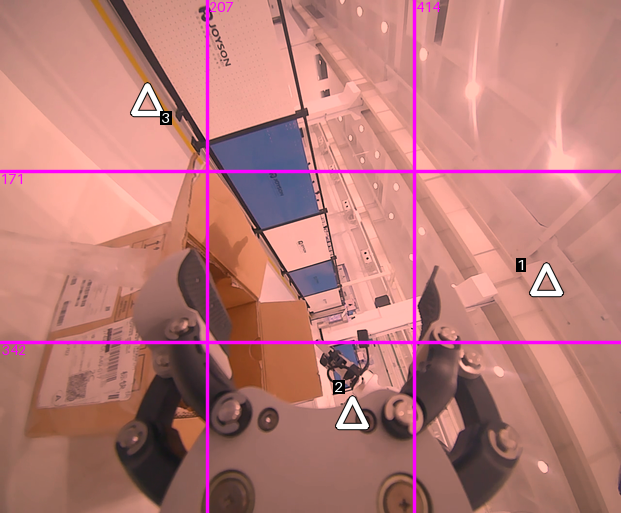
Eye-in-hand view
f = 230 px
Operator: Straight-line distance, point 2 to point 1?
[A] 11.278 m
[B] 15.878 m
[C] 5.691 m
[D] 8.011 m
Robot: C
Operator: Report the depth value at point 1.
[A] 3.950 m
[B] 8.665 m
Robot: A
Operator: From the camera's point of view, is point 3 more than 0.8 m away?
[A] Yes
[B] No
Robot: A
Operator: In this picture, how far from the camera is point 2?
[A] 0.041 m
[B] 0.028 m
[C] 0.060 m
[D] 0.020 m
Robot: C
